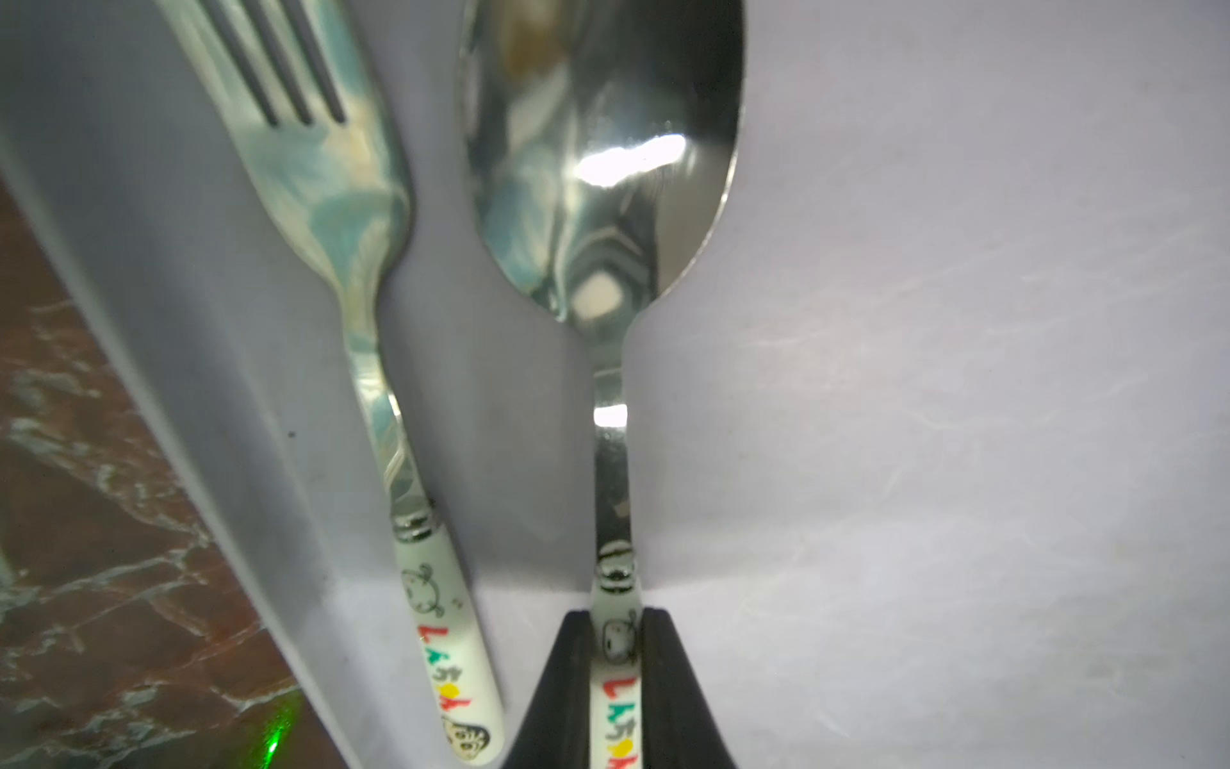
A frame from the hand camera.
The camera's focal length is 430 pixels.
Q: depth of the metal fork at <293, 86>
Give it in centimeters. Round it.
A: The range from the camera to the metal fork at <293, 86> is 6 centimetres.
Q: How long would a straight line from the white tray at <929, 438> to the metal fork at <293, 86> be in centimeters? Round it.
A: Straight-line distance, the white tray at <929, 438> to the metal fork at <293, 86>: 12 centimetres.
